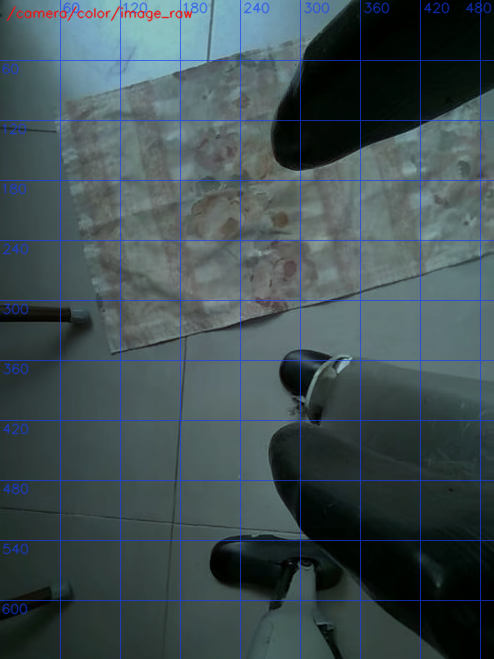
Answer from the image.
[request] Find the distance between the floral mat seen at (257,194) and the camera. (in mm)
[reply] 629
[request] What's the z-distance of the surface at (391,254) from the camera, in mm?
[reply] 625
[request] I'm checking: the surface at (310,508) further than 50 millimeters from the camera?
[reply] Yes
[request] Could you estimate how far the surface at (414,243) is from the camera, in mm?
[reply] 625
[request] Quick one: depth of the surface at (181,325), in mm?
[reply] 632
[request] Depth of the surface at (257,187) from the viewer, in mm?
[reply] 629
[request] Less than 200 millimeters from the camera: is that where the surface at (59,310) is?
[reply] No
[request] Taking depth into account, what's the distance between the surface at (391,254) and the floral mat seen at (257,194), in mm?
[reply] 223
